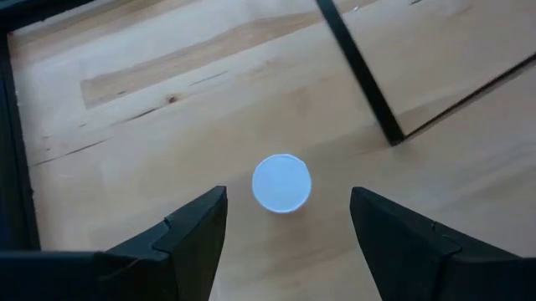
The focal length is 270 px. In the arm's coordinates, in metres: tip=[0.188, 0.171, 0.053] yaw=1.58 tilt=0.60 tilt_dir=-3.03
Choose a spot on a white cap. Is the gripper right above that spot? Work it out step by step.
White cap: pixel (281, 176)
Spot straight below the gripper: (294, 201)
Offset right in the image ≈ -0.005 m
Offset up in the image ≈ 0.012 m
Image right, in the arm's axes = (cos(yaw), sin(yaw)) = (cos(1.58), sin(1.58)) = (-0.009, 1.000)
Image up, in the arm's axes = (-sin(yaw), cos(yaw)) = (-1.000, -0.009)
Move = offset right × image right + offset up × image up = -0.005 × (-0.009, 1.000) + 0.012 × (-1.000, -0.009) = (-0.012, -0.005) m
Goal = tip + move = (0.188, 0.171) + (-0.012, -0.005) = (0.176, 0.166) m
Distance to move = √((-0.012)² + (-0.005)²) = 0.013 m
Lined up (within 0.02 m)? 0.013 < 0.02, so yes
